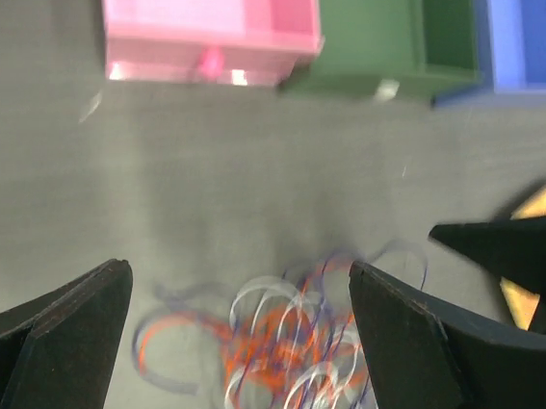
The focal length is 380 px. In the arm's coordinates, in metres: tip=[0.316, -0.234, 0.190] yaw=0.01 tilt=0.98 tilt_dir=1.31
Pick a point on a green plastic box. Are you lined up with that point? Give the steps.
Green plastic box: pixel (394, 43)
Where the gripper would land if it went straight down: (165, 256)
Error right in the picture ~ 0.231 m
Error up in the picture ~ 0.217 m
Picture right, in the arm's axes = (cos(yaw), sin(yaw)) = (cos(0.01), sin(0.01)) = (1.000, 0.010)
Picture up, in the arm's axes = (-sin(yaw), cos(yaw)) = (-0.010, 1.000)
Move = error right * picture right + error up * picture up = 0.231 * (1.000, 0.010) + 0.217 * (-0.010, 1.000) = (0.229, 0.219) m
Goal = tip + move = (0.316, -0.234) + (0.229, 0.219) = (0.545, -0.015) m
Distance to move = sqrt(0.229**2 + 0.219**2) = 0.317 m
Lined up (within 0.02 m)? 0.317 >= 0.02, so no
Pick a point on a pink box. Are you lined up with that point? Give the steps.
Pink box: pixel (244, 38)
Where the gripper would land if it went straight down: (165, 256)
Error right in the picture ~ 0.035 m
Error up in the picture ~ 0.147 m
Picture right, in the arm's axes = (cos(yaw), sin(yaw)) = (cos(0.01), sin(0.01)) = (1.000, 0.010)
Picture up, in the arm's axes = (-sin(yaw), cos(yaw)) = (-0.010, 1.000)
Move = error right * picture right + error up * picture up = 0.035 * (1.000, 0.010) + 0.147 * (-0.010, 1.000) = (0.034, 0.147) m
Goal = tip + move = (0.316, -0.234) + (0.034, 0.147) = (0.350, -0.087) m
Distance to move = sqrt(0.034**2 + 0.147**2) = 0.151 m
Lined up (within 0.02 m)? 0.151 >= 0.02, so no
